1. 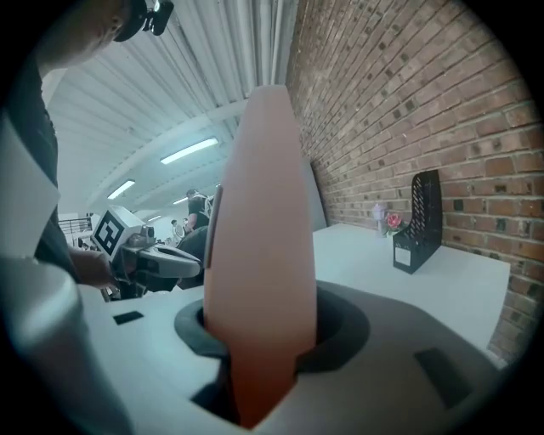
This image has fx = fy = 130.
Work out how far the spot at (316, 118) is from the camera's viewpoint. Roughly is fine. about 96 centimetres
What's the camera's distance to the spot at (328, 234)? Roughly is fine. about 100 centimetres
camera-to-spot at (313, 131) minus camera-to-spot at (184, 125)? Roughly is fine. about -55 centimetres
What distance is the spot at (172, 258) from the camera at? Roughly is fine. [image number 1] about 17 centimetres
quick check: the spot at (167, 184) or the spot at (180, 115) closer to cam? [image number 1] the spot at (180, 115)
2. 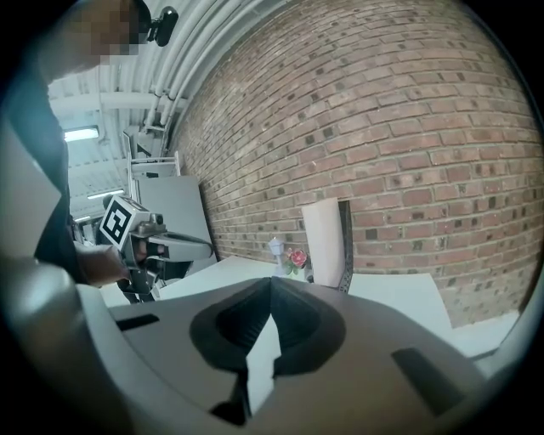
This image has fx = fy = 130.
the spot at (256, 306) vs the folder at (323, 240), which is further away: the folder at (323, 240)
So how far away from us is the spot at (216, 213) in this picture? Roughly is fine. about 106 centimetres
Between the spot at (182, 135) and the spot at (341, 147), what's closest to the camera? the spot at (341, 147)
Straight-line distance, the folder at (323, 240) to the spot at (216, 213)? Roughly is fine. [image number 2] about 99 centimetres
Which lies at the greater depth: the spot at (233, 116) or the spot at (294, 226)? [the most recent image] the spot at (233, 116)
